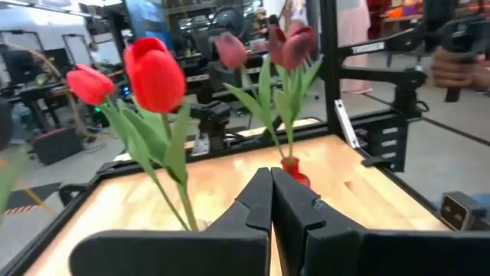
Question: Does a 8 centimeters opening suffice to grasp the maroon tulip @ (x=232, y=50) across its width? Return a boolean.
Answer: True

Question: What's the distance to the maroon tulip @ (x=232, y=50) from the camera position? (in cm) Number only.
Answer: 33.6

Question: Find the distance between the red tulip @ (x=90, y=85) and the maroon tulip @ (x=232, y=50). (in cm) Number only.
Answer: 17.6

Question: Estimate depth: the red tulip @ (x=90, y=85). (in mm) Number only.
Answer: 258

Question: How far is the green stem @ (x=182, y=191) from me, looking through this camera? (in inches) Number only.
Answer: 9.4

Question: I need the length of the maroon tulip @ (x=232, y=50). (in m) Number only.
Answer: 0.053

